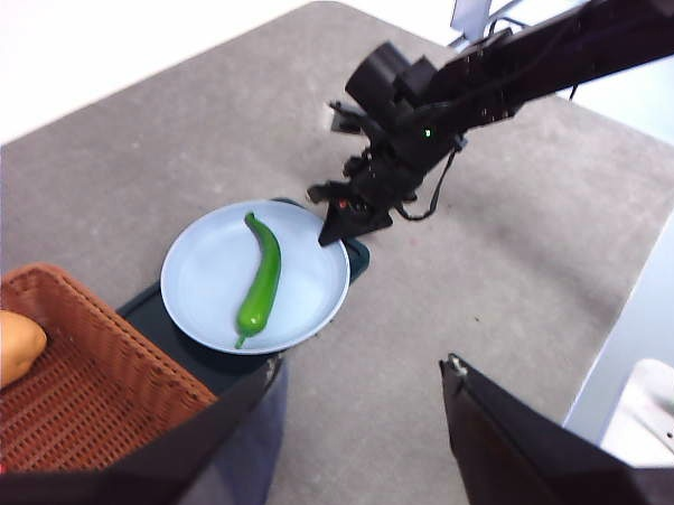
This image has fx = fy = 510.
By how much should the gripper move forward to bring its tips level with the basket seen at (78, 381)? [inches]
Roughly 11.7 in.
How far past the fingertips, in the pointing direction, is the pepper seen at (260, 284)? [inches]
Roughly 15.9 in.
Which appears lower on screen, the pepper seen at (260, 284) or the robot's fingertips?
The robot's fingertips.
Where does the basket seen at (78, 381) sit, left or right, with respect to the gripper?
Left.
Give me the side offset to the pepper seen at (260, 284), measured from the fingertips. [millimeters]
118 mm to the left.
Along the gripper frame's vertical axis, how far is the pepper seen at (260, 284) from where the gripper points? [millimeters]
141 mm down.
